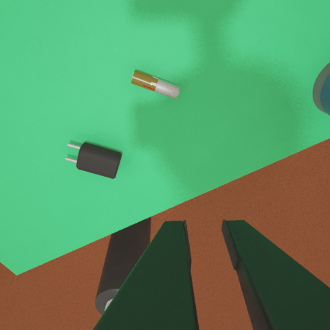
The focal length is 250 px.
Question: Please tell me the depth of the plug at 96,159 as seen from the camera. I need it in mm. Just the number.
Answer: 281

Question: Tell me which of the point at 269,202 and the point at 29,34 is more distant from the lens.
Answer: point at 269,202

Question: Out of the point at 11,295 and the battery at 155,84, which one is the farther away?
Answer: point at 11,295

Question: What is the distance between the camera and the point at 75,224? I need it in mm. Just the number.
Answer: 358

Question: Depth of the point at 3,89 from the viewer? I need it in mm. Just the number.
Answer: 266

